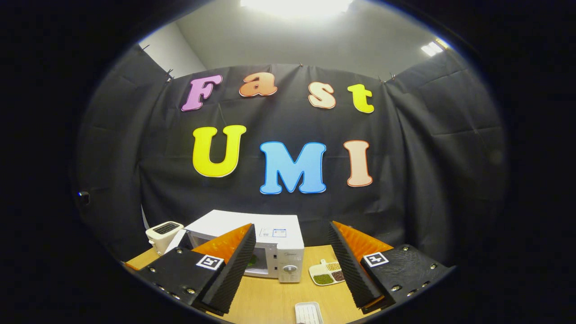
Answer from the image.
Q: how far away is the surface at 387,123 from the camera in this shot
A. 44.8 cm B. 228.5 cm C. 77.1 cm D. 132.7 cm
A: C. 77.1 cm
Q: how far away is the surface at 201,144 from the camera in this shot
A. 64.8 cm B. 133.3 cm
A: A. 64.8 cm
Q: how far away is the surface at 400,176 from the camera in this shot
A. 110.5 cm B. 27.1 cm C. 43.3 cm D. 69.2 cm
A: D. 69.2 cm
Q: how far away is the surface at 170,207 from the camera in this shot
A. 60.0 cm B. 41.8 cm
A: A. 60.0 cm
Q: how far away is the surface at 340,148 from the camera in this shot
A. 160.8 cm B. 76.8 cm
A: B. 76.8 cm
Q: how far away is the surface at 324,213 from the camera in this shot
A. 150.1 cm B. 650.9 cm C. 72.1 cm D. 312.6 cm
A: C. 72.1 cm
